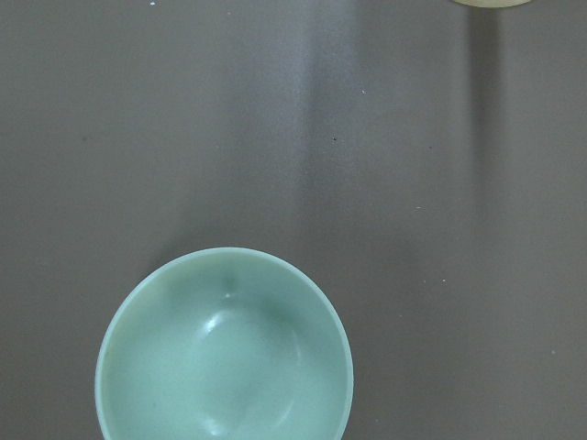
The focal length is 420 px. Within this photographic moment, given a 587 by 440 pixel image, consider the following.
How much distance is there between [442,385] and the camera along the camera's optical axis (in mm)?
273

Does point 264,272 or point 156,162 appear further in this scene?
point 156,162

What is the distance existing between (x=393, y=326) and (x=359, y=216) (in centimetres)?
7.7

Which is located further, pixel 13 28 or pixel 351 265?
pixel 13 28

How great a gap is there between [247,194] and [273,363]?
11.6 centimetres

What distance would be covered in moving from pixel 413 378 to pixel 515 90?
223 millimetres

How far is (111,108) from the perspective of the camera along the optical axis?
12.42 inches

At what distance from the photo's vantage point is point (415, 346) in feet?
0.91

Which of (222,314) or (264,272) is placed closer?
(264,272)

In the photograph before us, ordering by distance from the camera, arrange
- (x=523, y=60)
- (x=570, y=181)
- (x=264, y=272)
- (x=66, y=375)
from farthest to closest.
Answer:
(x=523, y=60) > (x=570, y=181) > (x=66, y=375) > (x=264, y=272)

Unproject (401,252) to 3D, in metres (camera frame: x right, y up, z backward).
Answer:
(0.073, -0.023, -0.292)

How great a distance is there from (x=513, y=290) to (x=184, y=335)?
8.64 inches

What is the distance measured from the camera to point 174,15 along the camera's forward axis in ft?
1.09

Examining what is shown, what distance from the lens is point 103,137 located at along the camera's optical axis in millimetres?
310

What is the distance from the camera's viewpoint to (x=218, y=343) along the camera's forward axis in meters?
0.28

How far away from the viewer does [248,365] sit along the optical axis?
27.3 cm

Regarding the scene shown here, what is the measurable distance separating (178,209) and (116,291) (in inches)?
2.71

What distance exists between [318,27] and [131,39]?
0.476 ft

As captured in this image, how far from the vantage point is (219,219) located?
297 millimetres

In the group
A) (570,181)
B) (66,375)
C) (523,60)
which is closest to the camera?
(66,375)

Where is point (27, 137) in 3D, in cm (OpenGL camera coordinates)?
(-19.6, 6.0, -31.1)

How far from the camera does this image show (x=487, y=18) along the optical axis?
13.01 inches

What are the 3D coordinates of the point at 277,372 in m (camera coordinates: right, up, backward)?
(-0.011, -0.099, -0.272)
